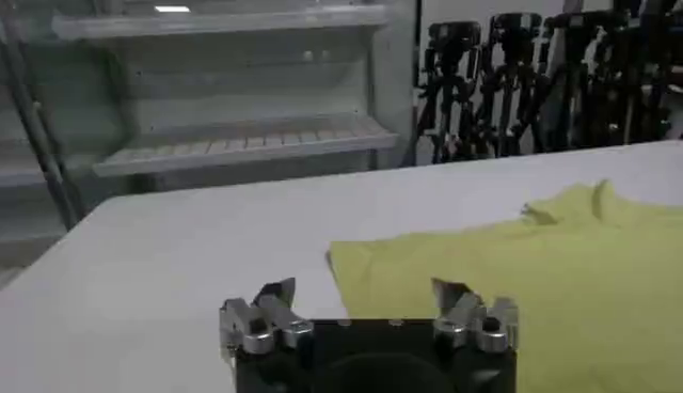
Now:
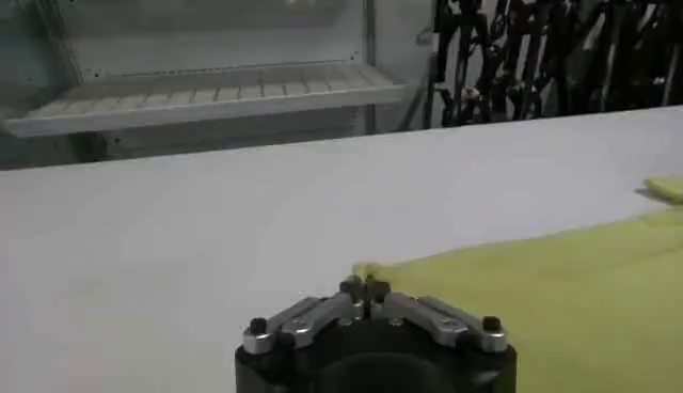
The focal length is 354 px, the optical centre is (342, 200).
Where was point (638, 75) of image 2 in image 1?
[599, 121]
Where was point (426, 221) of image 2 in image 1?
[382, 221]
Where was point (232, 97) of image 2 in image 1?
[258, 145]
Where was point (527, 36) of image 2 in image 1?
[500, 92]
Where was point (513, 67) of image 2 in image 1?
[490, 117]
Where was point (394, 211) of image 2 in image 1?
[364, 216]
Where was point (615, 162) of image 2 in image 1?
[516, 187]
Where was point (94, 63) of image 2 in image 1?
[152, 119]
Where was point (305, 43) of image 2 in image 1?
[317, 100]
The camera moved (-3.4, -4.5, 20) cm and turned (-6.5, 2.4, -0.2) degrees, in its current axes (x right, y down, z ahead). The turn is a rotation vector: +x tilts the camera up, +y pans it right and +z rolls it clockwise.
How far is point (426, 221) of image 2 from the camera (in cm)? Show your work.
In image 1: (382, 221)
Lens distortion: small
With the camera's turn undone = (382, 221) rotated by (6.5, -2.4, 0.2) degrees = (367, 181)
Shift in x = 367 - 426 = -59 px
Pixels from centre = 367 - 342 = 25 px
Depth = (focal length × move right - pixels from centre × move ahead) / shift = (354 × (-3.4) - 25 × 20) / (-59) = (-1203.6 - 500) / (-59) = -1703.6 / (-59) = 28.9 cm
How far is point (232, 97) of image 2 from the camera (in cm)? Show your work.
In image 1: (258, 145)
Lens distortion: small
With the camera's turn undone = (258, 145) rotated by (6.5, -2.4, 0.2) degrees = (240, 102)
Shift in x = 240 - 232 = 8 px, too small to triangulate
Depth by eye ≈ 86.1 cm
